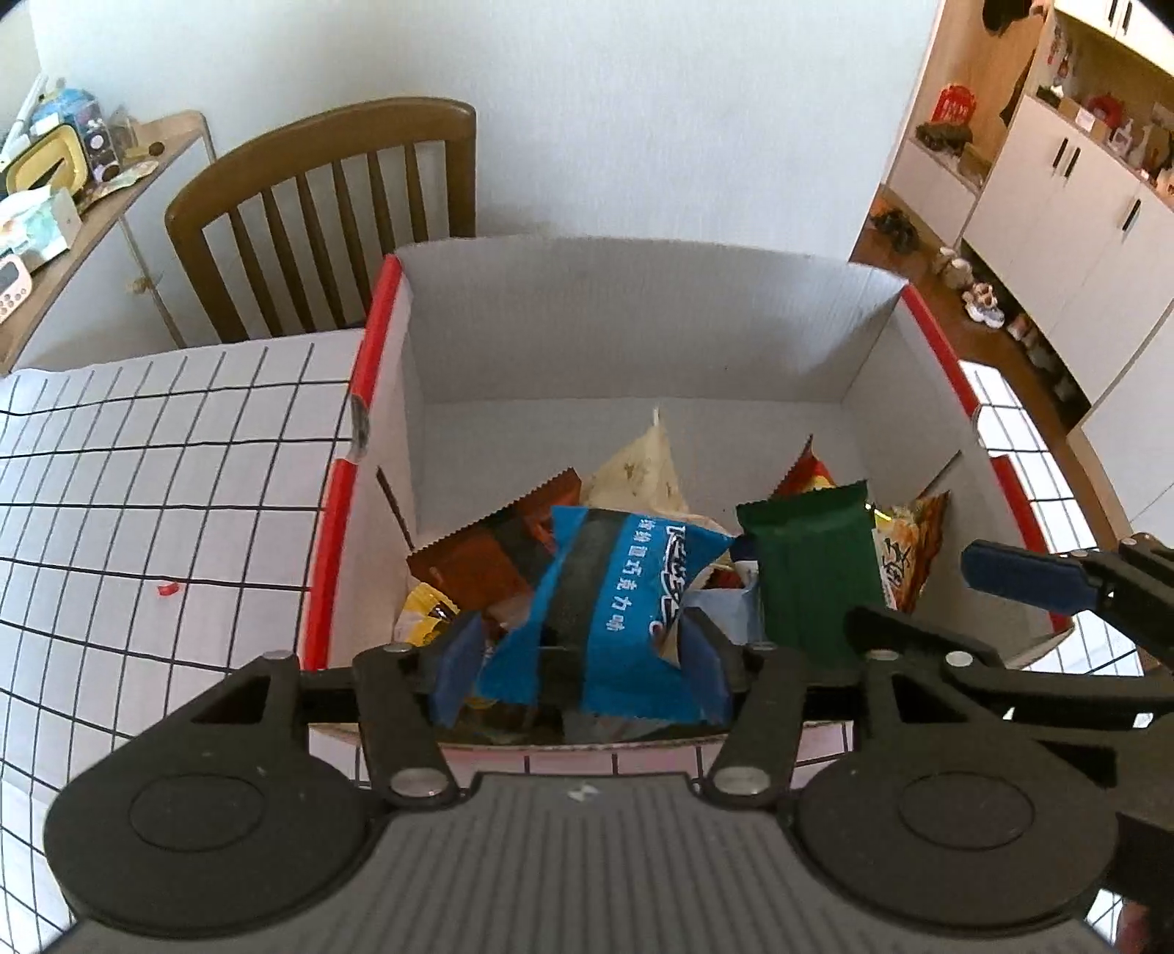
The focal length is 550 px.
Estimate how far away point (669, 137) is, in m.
0.818
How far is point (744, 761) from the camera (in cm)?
6.4
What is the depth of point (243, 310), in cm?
67.9
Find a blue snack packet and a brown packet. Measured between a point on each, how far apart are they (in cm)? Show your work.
Blue snack packet: pixel (605, 607), depth: about 15.9 cm
Brown packet: pixel (495, 558), depth: about 22.6 cm
Gap in the image plane: about 4.3 cm
Depth gap = 22.6 - 15.9 = 6.7 cm
Distance = sqrt(gap in the image plane^2 + depth gap^2) = sqrt(4.3^2 + 6.7^2) = 8.0 cm
